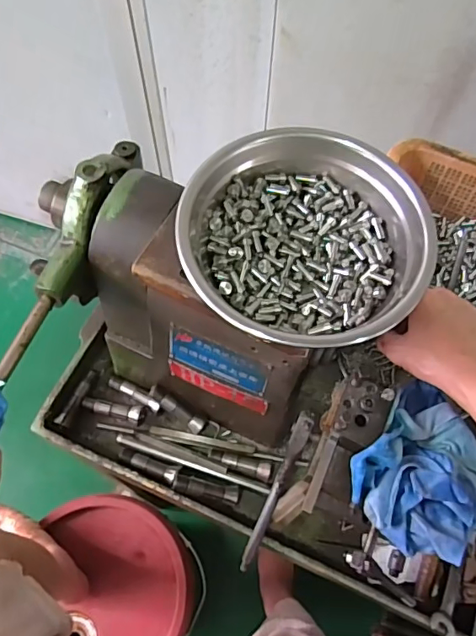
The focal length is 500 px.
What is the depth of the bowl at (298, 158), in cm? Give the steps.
Edge pixels: (175, 238), (437, 238)
Physical size parallel to the image plane: about 18.9 cm
Apparent size = 437 - 175 = 262 px
Depth = focal length * physical size / apparent size = 500 * 18.9 / 262 = 36.1 cm
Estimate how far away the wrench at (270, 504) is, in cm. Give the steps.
Edge pixels: (308, 413), (244, 571)
Physical size parallel to the image plane: about 17.2 cm
Apparent size = sqrt((308 - 244)^2 + (571 - 413)^2) = 170 px
Depth = focal length * physical size / apparent size = 500 * 17.2 / 170 = 50.6 cm
